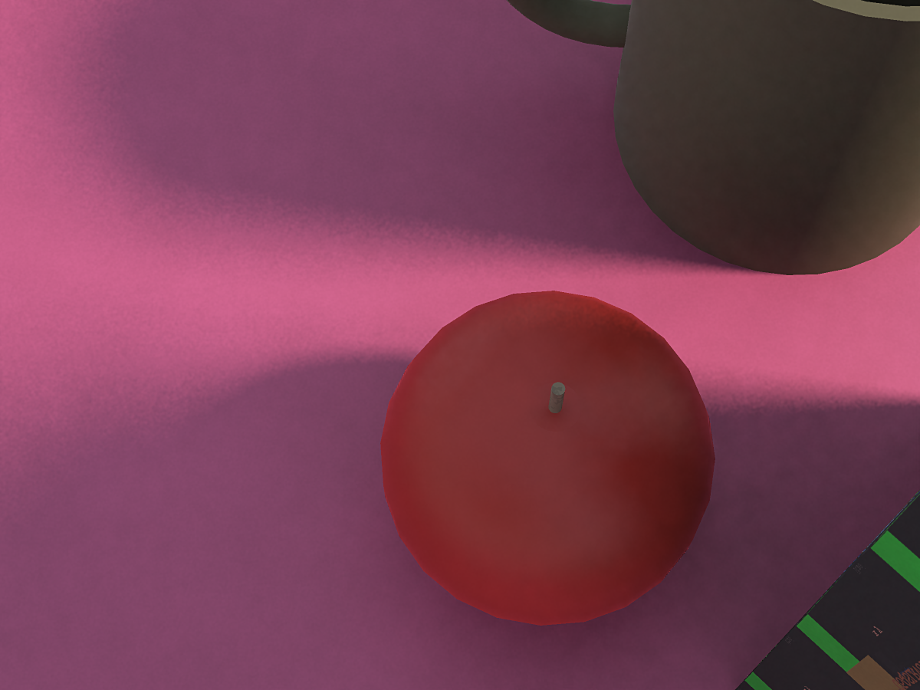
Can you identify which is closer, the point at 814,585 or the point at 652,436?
the point at 652,436

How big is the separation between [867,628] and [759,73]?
4.34 inches

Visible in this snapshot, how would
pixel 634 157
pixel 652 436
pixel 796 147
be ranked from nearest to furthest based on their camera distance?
pixel 652 436 < pixel 796 147 < pixel 634 157

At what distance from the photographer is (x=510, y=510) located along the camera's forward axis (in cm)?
30.6

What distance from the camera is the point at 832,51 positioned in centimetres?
29.7

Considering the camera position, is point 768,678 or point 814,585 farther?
point 814,585

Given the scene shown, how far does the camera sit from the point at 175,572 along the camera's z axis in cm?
36.0

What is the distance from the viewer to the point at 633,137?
0.38 metres

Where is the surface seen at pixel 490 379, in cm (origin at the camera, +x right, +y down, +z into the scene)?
(0.6, 0.7, 31.2)

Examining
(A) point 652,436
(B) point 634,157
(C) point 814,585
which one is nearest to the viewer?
(A) point 652,436

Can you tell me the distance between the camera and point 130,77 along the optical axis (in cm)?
40.5

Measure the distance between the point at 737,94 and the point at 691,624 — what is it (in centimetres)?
11.4

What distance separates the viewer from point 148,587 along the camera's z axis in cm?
35.9

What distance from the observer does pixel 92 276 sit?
38.5 cm

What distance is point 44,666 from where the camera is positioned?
1.156ft

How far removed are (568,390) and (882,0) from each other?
158 mm

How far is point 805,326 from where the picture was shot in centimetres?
38.1

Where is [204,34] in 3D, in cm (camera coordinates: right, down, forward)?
(-6.4, -7.7, 40.9)

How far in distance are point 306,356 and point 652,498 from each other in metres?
0.10

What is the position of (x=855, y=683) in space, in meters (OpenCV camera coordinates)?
(0.068, 0.059, 0.284)

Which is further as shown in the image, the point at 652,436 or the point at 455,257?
the point at 455,257

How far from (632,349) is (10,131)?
0.566 ft
